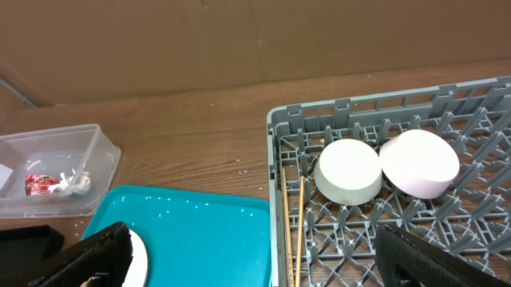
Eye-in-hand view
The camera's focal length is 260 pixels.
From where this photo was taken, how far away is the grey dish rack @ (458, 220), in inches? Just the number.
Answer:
16.7
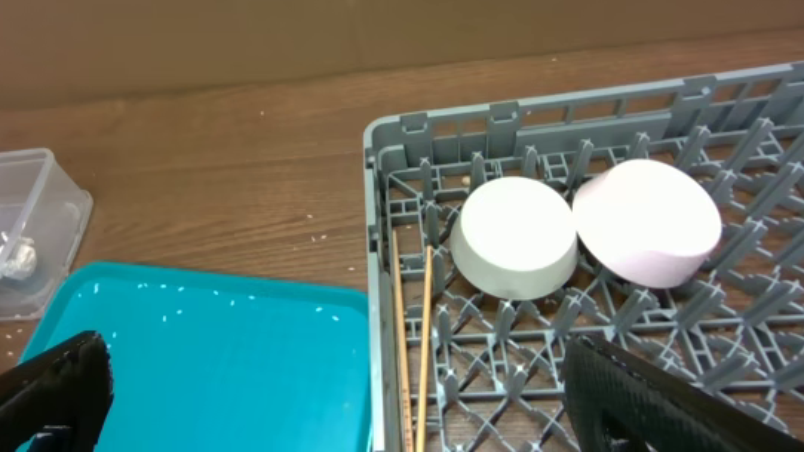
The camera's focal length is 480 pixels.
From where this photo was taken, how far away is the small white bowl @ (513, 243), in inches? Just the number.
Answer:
16.6
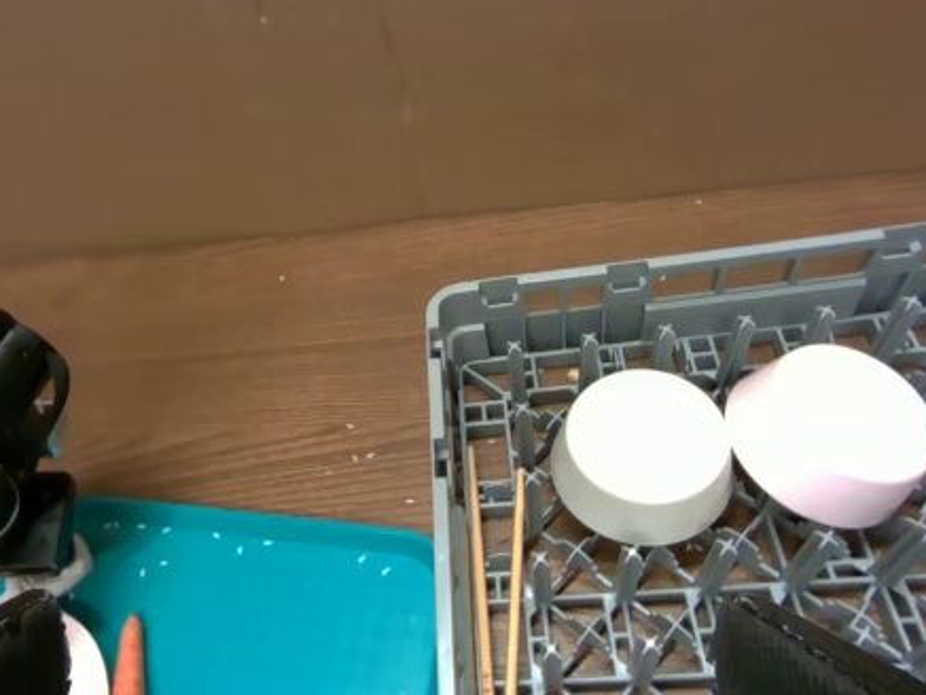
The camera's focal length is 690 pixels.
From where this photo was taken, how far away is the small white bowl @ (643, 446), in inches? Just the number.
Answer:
16.8
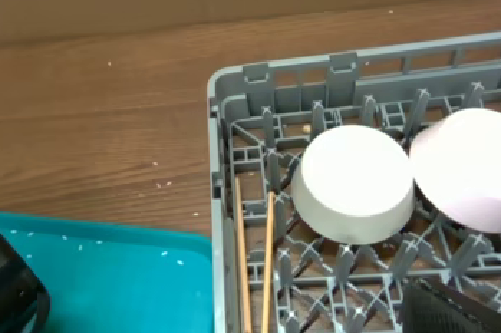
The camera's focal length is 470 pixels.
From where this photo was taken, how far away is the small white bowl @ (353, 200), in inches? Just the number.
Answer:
16.4
